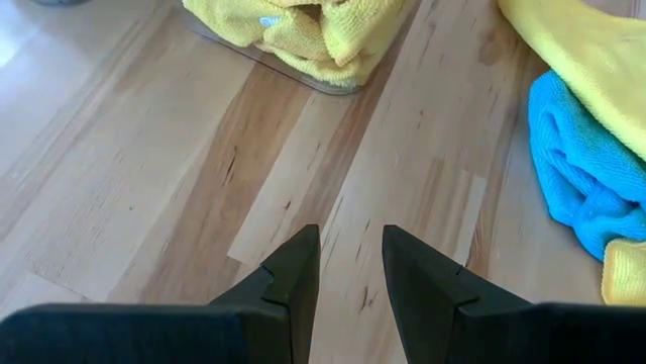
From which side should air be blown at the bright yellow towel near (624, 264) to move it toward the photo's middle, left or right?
right
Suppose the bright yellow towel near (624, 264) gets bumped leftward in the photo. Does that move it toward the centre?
yes
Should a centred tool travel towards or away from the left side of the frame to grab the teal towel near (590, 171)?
away from
